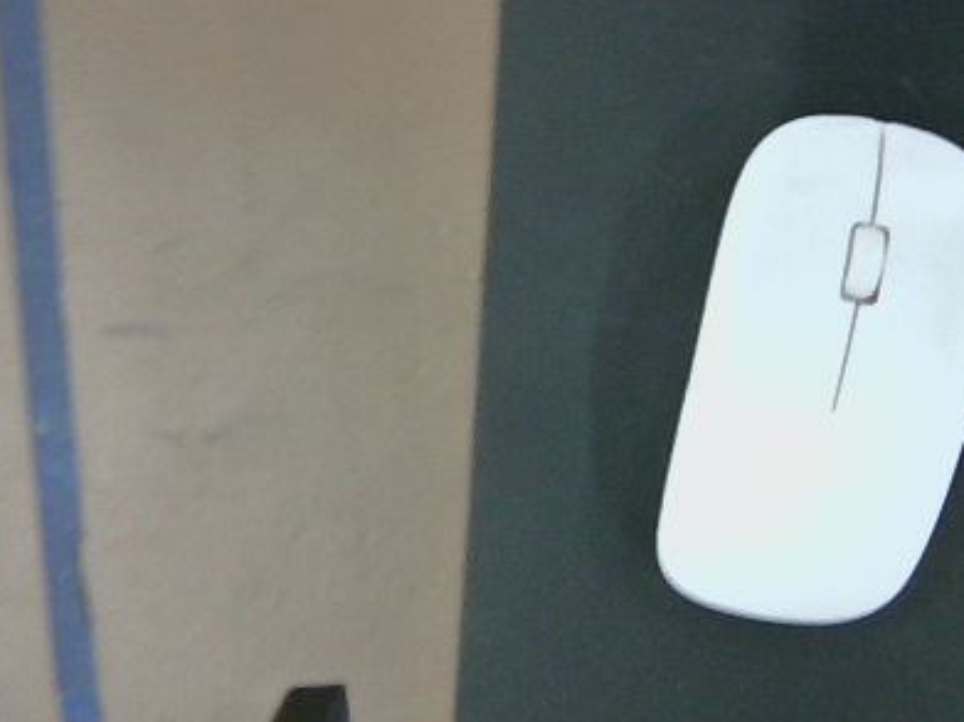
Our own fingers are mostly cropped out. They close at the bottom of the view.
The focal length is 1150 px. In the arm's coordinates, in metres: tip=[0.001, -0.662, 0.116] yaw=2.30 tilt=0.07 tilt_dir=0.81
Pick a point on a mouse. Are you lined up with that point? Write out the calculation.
Mouse: pixel (856, 272)
Going straight down, the gripper lands at: (654, 446)
Offset right in the image ≈ 0.042 m
Offset up in the image ≈ 0.044 m
Image right, in the arm's axes = (cos(yaw), sin(yaw)) = (cos(2.30), sin(2.30)) = (-0.666, 0.746)
Image up, in the arm's axes = (-sin(yaw), cos(yaw)) = (-0.746, -0.666)
Move = offset right × image right + offset up × image up = 0.042 × (-0.666, 0.746) + 0.044 × (-0.746, -0.666) = (-0.061, 0.002) m
New position = tip + move = (0.001, -0.662) + (-0.061, 0.002) = (-0.060, -0.660) m
Distance to move = √((-0.061)² + 0.002²) = 0.061 m
Lined up (within 0.02 m)? 0.061 ≥ 0.02, so no
